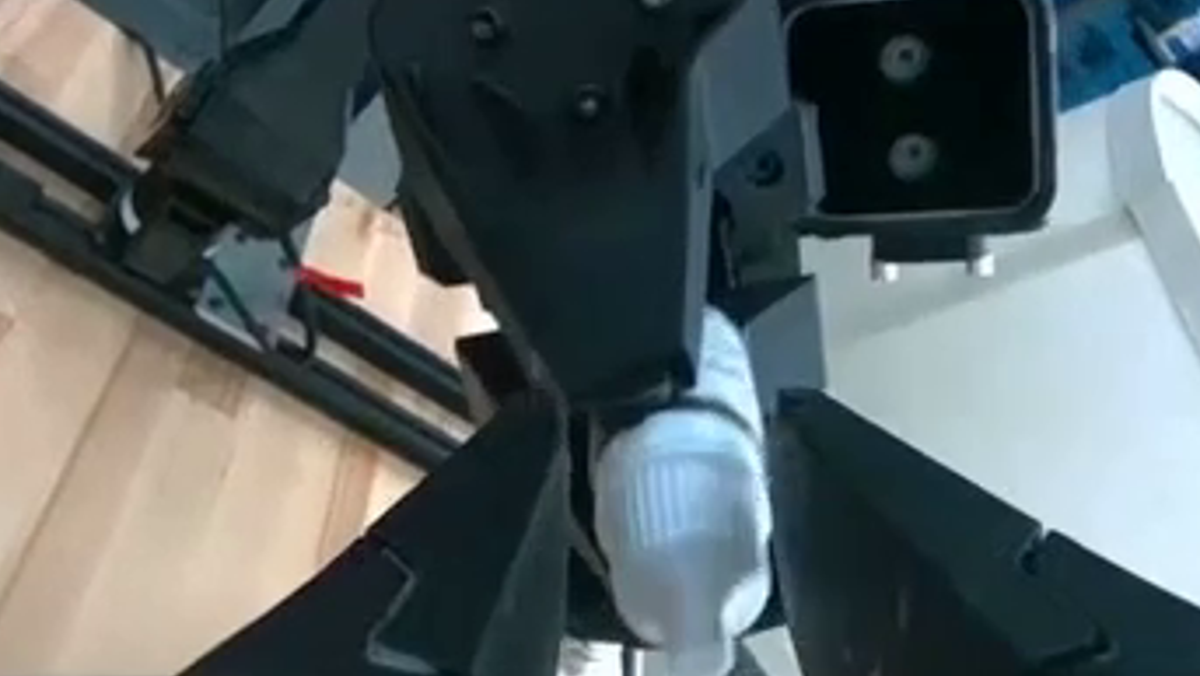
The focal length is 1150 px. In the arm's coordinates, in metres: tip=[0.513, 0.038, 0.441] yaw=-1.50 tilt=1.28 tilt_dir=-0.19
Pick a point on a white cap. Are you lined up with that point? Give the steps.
White cap: pixel (683, 513)
Spot straight below the gripper: (675, 463)
Error right in the image ≈ 0.003 m
Error up in the image ≈ -0.005 m
Image right, in the arm's axes = (cos(yaw), sin(yaw)) = (cos(-1.50), sin(-1.50)) = (0.071, -0.997)
Image up, in the arm's axes = (-sin(yaw), cos(yaw)) = (0.997, 0.071)
Move = error right × image right + error up × image up = 0.003 × (0.071, -0.997) + (-0.005) × (0.997, 0.071) = (-0.005, -0.003) m
Target = tip + move = (0.513, 0.038) + (-0.005, -0.003) = (0.508, 0.035) m
Length of the move = √((-0.005)² + (-0.003)²) = 0.006 m
Lined up (within 0.02 m)? 0.006 < 0.02, so yes
